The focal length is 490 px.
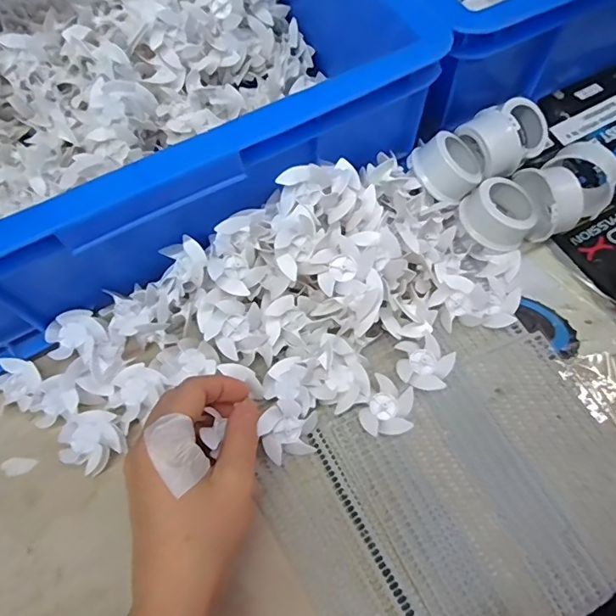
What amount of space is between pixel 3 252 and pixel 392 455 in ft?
0.836

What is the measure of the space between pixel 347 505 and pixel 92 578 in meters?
0.163

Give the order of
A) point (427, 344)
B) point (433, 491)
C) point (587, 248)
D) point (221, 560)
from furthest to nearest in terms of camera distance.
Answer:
point (587, 248)
point (427, 344)
point (433, 491)
point (221, 560)

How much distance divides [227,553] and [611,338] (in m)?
0.290

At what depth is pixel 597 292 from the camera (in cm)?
35.9

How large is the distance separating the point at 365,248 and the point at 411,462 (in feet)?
0.467

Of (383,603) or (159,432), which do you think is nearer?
(159,432)

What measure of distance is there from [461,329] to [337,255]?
10.9 cm

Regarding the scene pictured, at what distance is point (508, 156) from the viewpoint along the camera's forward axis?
1.196ft

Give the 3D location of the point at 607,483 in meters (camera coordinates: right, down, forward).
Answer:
(0.187, 0.109, 0.305)

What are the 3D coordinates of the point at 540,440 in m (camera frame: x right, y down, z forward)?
(0.152, 0.087, 0.320)

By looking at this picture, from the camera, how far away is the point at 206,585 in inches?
8.98

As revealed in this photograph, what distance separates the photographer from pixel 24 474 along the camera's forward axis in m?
0.324

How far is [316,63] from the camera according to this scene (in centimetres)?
43.8

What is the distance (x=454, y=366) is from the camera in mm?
342

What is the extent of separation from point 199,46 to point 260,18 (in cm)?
6.9

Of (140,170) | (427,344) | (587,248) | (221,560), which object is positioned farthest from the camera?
(587,248)

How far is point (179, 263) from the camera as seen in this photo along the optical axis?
340mm

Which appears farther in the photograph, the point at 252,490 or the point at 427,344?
the point at 427,344

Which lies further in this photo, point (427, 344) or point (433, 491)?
point (427, 344)

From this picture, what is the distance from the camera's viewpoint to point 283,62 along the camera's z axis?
41.9 cm

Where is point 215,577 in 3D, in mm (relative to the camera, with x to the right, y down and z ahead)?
(-44, 128, 232)

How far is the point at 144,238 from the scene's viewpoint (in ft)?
1.147
